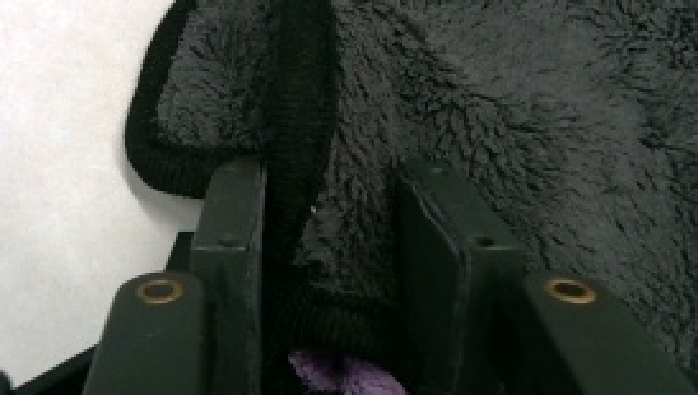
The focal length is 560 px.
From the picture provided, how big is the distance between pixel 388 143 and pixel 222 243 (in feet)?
0.123

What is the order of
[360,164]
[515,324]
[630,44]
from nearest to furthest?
[515,324] → [360,164] → [630,44]

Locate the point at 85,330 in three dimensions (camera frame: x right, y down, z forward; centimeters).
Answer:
(-4.8, 2.4, 9.7)

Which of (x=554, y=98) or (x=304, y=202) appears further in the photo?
(x=554, y=98)

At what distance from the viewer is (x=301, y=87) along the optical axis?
3.70 inches

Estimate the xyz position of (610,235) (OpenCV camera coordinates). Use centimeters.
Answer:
(4.4, 0.6, 10.1)

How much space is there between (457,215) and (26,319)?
0.076 metres

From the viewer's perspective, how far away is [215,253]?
0.230 ft

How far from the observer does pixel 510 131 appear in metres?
0.103

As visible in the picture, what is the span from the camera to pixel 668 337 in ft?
0.318

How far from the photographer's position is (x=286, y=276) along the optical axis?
0.086m

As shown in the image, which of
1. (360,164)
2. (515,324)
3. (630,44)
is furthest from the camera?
(630,44)

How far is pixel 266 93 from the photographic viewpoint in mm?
98

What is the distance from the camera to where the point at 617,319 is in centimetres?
6.6

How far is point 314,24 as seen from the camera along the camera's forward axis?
0.099 m

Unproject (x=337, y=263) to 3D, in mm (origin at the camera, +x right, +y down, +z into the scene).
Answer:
(-2, 10, 88)

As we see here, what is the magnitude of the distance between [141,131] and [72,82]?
3.3 cm

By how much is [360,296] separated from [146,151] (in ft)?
0.147

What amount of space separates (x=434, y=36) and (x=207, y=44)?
4.5 cm

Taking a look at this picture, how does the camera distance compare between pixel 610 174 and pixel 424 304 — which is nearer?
pixel 424 304

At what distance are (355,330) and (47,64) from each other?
8.9cm

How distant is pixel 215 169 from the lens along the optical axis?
0.302 feet
